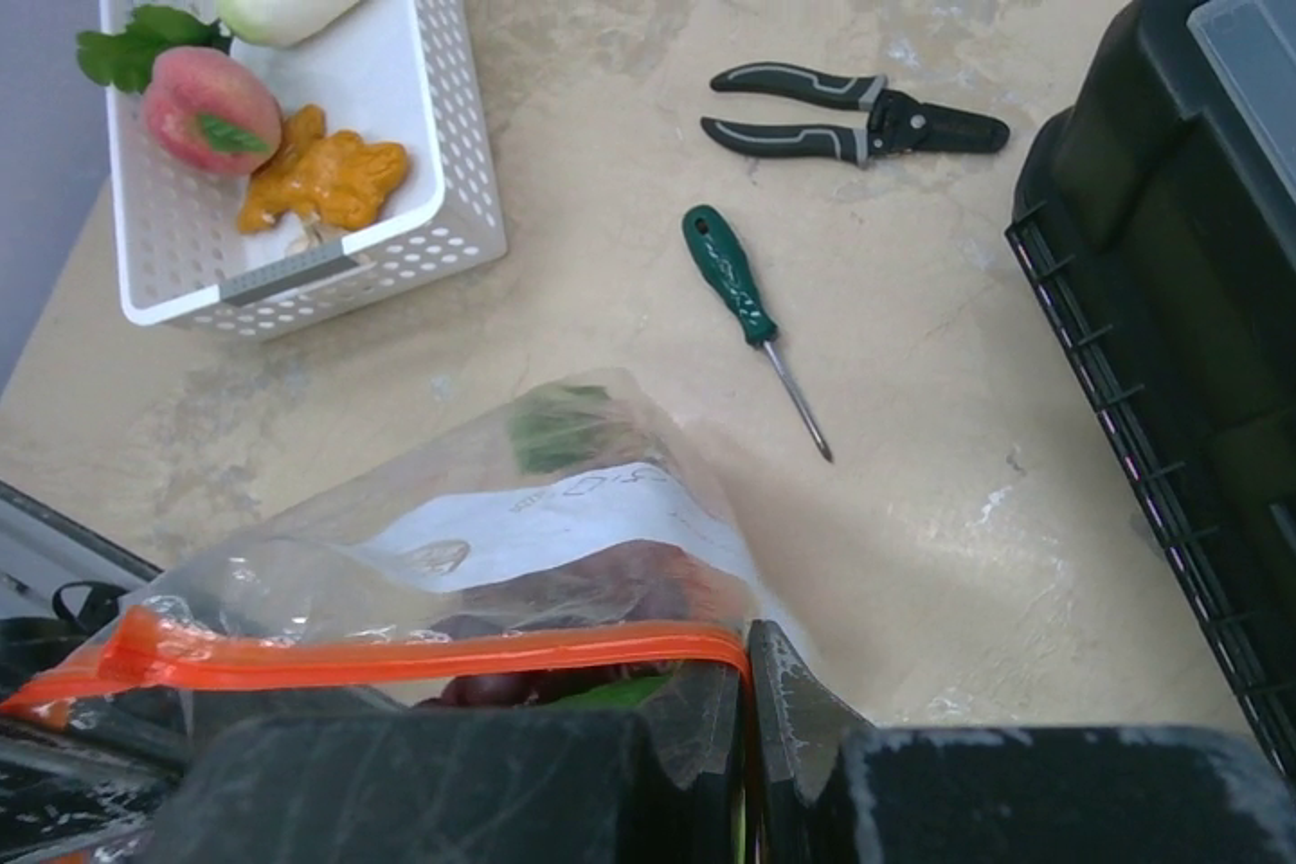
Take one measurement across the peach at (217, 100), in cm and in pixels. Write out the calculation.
Physical size ≈ 6.7 cm
Edge pixels: (187, 162), (236, 64)
Size in pixels = √((236 − 187)² + (162 − 64)²) = 110 px
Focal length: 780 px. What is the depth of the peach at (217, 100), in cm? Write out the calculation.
Depth = focal length × physical size / size in pixels = 780 × 6.7 / 110 = 47.5 cm
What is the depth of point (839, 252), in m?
0.441
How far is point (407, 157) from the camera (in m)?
0.506
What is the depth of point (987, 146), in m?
0.427
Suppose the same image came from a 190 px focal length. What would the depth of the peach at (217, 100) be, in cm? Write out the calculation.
Depth = focal length × physical size / size in pixels = 190 × 6.7 / 110 = 11.6 cm
